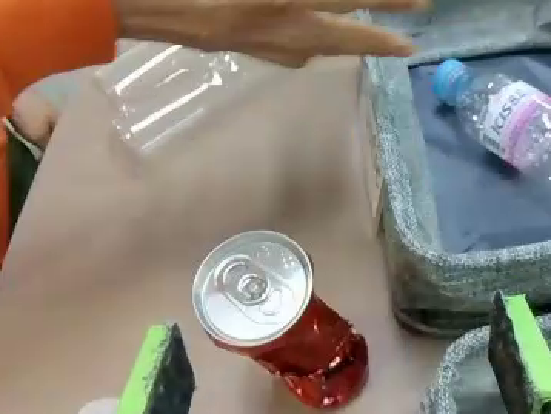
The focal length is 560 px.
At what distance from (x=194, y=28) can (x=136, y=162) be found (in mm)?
235

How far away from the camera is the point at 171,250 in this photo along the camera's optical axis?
0.401 m

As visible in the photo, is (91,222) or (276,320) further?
(91,222)

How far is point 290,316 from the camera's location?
8.52 inches

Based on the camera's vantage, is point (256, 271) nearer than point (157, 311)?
Yes

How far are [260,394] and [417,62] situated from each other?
30.2cm

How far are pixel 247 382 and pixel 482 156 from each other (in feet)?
0.750

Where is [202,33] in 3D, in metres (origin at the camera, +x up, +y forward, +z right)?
(0.083, 0.259, -0.036)

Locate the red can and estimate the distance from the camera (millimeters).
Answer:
(276, 323), 216 millimeters

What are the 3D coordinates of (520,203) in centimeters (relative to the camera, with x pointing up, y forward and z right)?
(0.1, 35.4, 16.6)

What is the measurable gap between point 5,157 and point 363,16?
36.2cm

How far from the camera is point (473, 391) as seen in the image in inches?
9.49

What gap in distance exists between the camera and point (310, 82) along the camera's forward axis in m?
0.488

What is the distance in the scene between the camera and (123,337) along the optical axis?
362 mm

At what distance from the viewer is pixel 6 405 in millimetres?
342

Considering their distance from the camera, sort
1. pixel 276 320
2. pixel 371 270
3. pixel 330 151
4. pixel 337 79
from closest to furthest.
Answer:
pixel 276 320 → pixel 371 270 → pixel 330 151 → pixel 337 79

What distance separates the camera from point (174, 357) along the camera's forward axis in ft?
0.435

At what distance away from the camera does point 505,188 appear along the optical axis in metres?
0.364
